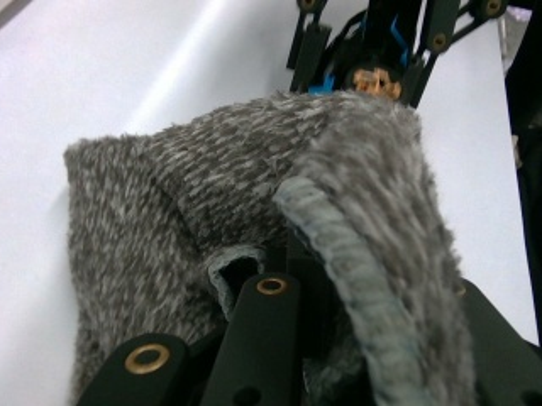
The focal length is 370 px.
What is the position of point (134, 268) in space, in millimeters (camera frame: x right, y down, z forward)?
(-42, 20, 117)

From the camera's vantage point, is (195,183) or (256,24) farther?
(256,24)

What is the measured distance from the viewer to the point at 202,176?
109 millimetres

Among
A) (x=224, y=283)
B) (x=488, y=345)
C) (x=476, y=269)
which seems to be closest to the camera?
(x=488, y=345)

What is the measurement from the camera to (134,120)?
0.188m

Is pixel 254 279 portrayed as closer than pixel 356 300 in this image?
No

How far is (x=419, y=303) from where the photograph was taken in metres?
0.060

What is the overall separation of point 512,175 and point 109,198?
0.205 metres

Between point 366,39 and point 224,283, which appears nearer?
point 224,283

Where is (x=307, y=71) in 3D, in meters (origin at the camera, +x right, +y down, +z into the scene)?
(0.016, -0.056, 0.156)

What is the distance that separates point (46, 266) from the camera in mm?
150

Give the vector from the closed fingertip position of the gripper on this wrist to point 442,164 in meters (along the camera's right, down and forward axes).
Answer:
(0.075, -0.029, 0.084)

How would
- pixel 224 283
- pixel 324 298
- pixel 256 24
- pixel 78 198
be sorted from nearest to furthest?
pixel 324 298 → pixel 224 283 → pixel 78 198 → pixel 256 24

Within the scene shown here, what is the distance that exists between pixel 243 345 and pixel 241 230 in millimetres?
49

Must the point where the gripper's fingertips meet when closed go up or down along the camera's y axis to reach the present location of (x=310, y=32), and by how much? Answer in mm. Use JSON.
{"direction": "up", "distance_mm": 77}

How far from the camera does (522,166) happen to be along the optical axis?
318mm

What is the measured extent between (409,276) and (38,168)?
0.552 ft

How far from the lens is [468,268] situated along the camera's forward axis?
0.167m

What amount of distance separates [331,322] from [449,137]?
0.169 metres

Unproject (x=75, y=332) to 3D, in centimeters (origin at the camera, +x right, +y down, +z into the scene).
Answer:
(-7.0, 4.6, 13.8)

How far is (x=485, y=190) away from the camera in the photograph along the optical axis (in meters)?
0.191

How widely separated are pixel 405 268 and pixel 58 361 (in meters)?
0.129

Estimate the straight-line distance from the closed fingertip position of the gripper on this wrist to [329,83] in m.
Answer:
0.076

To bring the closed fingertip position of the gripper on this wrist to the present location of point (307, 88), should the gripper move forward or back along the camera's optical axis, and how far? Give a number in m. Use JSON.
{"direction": "forward", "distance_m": 0.048}

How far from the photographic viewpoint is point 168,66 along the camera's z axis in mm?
208

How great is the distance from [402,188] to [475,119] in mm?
184

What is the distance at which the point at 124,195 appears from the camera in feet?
0.426
